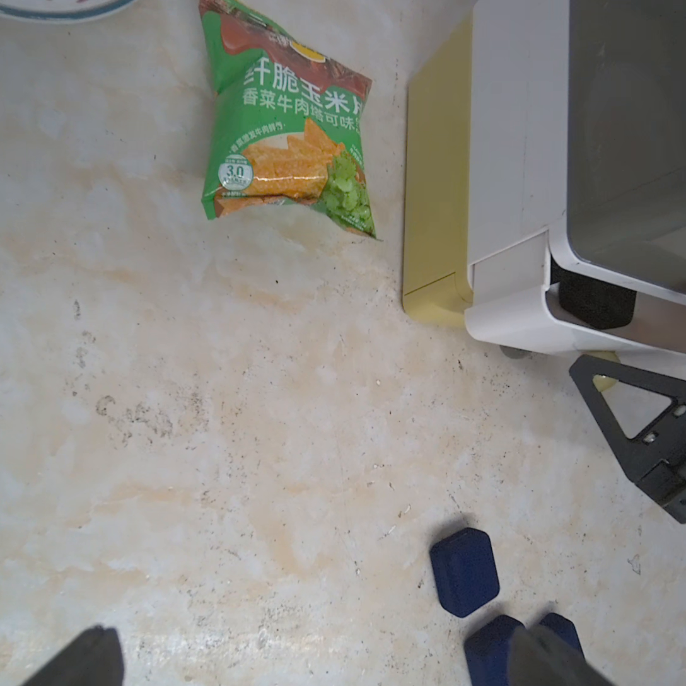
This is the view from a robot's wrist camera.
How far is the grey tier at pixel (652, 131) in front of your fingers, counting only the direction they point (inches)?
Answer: 6.6
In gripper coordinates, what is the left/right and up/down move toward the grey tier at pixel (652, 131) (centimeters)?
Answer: right: 16.3, then up: 10.5
